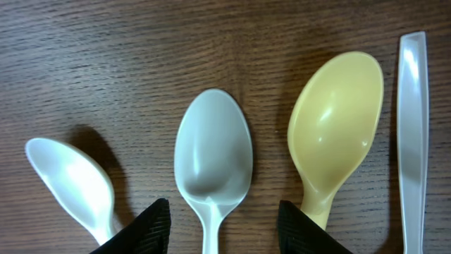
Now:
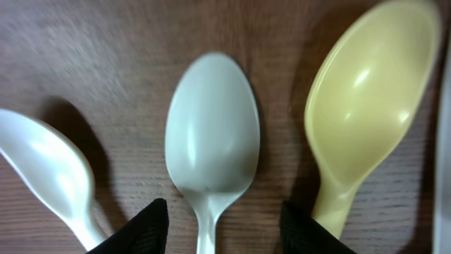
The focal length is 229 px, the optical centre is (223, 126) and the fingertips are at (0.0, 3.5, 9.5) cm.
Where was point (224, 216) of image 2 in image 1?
[225, 222]
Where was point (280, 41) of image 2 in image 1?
[265, 78]
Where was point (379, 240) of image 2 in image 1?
[359, 240]
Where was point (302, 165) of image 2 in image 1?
[289, 177]
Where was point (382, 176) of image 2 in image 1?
[356, 185]
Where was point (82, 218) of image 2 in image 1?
[104, 228]
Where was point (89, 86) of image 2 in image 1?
[111, 116]
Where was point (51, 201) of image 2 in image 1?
[77, 213]
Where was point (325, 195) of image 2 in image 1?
[308, 202]
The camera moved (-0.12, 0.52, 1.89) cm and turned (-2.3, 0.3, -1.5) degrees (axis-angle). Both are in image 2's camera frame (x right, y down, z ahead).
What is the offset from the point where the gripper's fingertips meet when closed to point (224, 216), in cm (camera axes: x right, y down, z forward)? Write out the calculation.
Same point in image 1: (225, 222)
Lens distortion: small
Without the rotation = (225, 222) rotated by (2.3, -0.3, 1.5) degrees = (221, 211)
Disparity in y = 211 - 216 = -5 px, too small to triangulate
Estimated depth ≈ 10.5 cm
Right of the camera = (x - centre x) · depth / focal length = (224 - 223) · 10.5 / 229 = 0.0 cm
Down from the camera = (y - centre y) · depth / focal length = (216 - 126) · 10.5 / 229 = 4.1 cm
From the fingertips = (right, down, depth) - fingertips = (0.0, 4.1, 10.5) - (0.0, 3.5, 9.5) = (0.0, 0.6, 1.0) cm
Between the fingers? maybe
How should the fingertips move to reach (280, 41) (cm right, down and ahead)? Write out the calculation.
Same point in image 1: (265, 78)
Lens distortion: small
Without the rotation = (265, 78) rotated by (2.3, -0.3, 1.5) degrees = (266, 69)
Disparity in y = 69 - 41 = 28 px
Pixels from centre = 69 - 126 = -57 px
Depth = (focal length · move down - pixels from centre · move ahead) / disparity = (229 · 0.52 - (-57) · 1.89) / 28 = (119.08 - (-107.73)) / 28 = 226.81 / 28 = 8.1 cm
Right of the camera = (x - centre x) · depth / focal length = (280 - 223) · 8.1 / 229 = 2.0 cm
Down from the camera = (y - centre y) · depth / focal length = (41 - 126) · 8.1 / 229 = -3.0 cm
From the fingertips = (right, down, depth) - fingertips = (2.0, -3.0, 8.1) - (0.0, 3.5, 9.5) = (2.0, -6.5, -1.4) cm
Between the fingers? no
